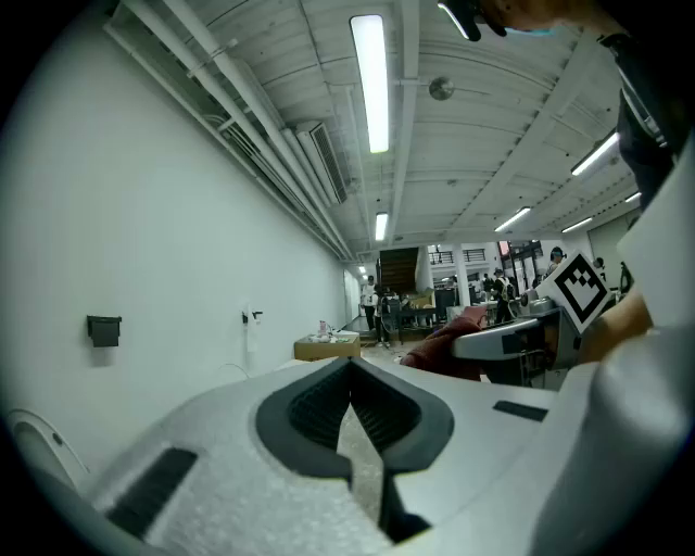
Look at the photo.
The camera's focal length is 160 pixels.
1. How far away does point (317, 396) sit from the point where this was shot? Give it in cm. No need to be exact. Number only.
7
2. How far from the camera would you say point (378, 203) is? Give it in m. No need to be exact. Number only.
2.81
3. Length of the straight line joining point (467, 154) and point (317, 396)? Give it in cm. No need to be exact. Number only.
278
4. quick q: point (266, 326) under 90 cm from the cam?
no
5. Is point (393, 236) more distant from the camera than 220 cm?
yes
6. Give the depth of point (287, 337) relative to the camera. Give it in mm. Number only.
1975
